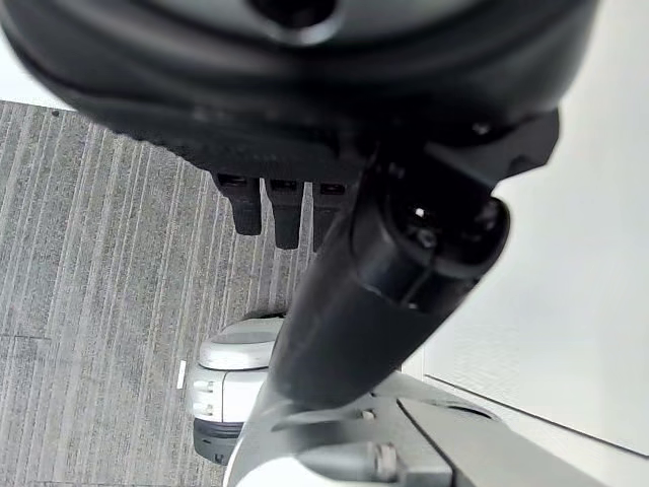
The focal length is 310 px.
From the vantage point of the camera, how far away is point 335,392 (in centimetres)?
7.5

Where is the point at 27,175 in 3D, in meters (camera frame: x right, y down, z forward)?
(-0.561, -0.147, 0.556)

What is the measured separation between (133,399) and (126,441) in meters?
0.065

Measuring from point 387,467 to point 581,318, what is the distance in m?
0.280

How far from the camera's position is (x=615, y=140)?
0.243m

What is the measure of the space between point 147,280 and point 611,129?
0.652 metres

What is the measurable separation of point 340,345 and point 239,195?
8.5 centimetres

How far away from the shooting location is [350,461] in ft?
0.208

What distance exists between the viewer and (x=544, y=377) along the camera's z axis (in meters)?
0.295

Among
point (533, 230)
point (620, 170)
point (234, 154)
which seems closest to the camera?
point (234, 154)

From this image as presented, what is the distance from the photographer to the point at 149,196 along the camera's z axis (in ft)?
1.905

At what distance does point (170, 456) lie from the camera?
508 millimetres

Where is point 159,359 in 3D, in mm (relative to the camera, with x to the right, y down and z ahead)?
(-306, 177, 532)

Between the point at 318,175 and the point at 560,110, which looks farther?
the point at 560,110

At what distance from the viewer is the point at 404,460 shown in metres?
0.060

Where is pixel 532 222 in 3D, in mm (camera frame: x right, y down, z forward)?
(203, -35, 324)

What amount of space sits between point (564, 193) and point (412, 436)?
0.310 metres

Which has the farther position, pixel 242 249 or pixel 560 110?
pixel 242 249

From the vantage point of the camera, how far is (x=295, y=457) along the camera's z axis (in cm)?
6.7

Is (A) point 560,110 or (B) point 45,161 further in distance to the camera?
(B) point 45,161

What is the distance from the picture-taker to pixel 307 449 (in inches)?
2.66

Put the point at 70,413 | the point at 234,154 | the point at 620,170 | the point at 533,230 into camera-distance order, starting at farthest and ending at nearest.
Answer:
the point at 70,413 → the point at 533,230 → the point at 620,170 → the point at 234,154

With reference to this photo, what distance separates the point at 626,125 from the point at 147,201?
670mm
